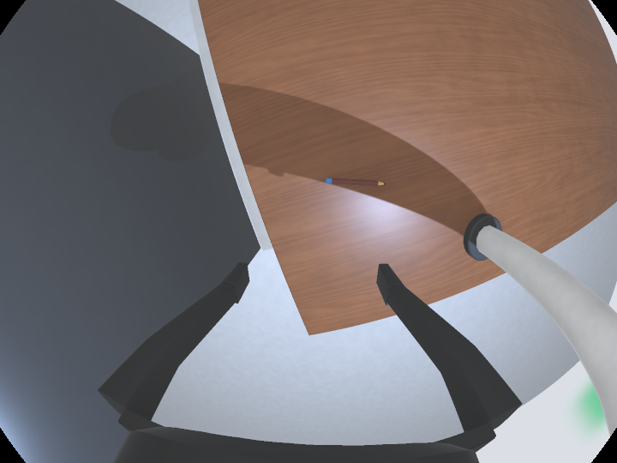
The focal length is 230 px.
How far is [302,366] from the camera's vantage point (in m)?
1.516

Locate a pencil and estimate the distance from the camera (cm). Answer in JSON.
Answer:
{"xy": [353, 182], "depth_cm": 33.9}

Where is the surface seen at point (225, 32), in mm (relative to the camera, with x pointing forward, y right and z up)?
(278, -148, 358)

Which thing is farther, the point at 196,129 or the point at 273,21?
the point at 196,129

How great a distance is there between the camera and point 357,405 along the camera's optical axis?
5.453 ft

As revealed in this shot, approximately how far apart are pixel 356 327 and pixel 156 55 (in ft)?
5.885

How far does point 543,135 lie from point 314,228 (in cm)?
55.4

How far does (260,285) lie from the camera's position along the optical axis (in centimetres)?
131.9

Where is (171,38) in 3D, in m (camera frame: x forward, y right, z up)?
(0.657, -0.648, 0.916)

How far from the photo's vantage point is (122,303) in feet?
1.163

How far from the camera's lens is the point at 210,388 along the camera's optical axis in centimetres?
176.5

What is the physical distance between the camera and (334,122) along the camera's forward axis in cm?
32.1

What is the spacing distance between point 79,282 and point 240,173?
96.0cm

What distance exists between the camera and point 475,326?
52.07 inches

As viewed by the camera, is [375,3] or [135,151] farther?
[135,151]

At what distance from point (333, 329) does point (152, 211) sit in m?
0.550

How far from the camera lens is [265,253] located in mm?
1254
